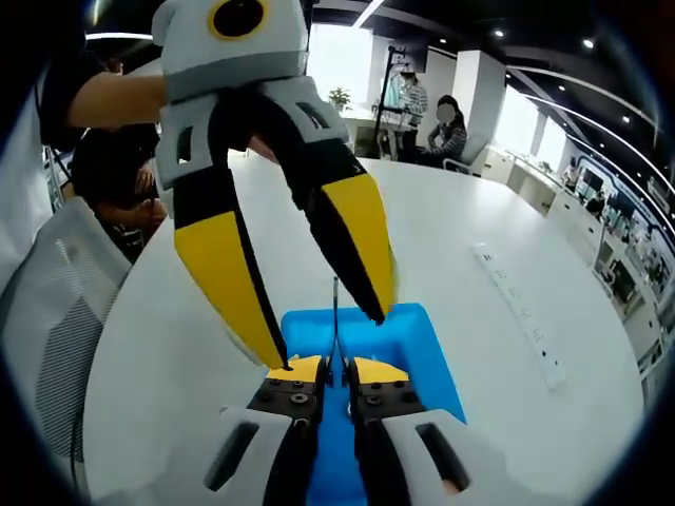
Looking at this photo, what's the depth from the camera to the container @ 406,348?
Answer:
Its depth is about 19.6 cm.
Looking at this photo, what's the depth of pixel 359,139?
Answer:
Its depth is about 249.9 cm.
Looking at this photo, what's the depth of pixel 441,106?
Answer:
Its depth is about 151.7 cm.
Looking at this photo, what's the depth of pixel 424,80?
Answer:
Its depth is about 271.5 cm.
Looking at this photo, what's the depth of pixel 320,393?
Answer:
Its depth is about 7.9 cm.
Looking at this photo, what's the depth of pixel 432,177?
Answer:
Its depth is about 61.7 cm.
